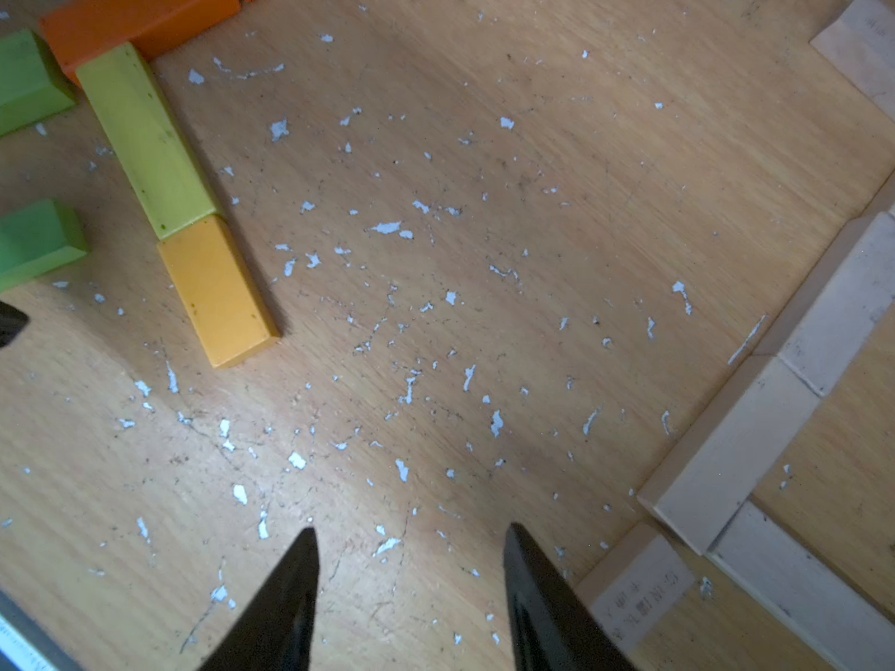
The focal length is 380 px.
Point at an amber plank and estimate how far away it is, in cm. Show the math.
Location: (220, 289)
Edges: (186, 228), (248, 353)
Size in the image = √((248 - 186)² + (353 - 228)²) = 140 px
Real size ≈ 6.1 cm
Distance from the camera = focal length × real size / size in the image = 380 × 6.1 / 140 = 16.6 cm
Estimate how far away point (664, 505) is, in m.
0.166
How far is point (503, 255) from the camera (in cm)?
18.9
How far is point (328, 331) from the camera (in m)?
0.183
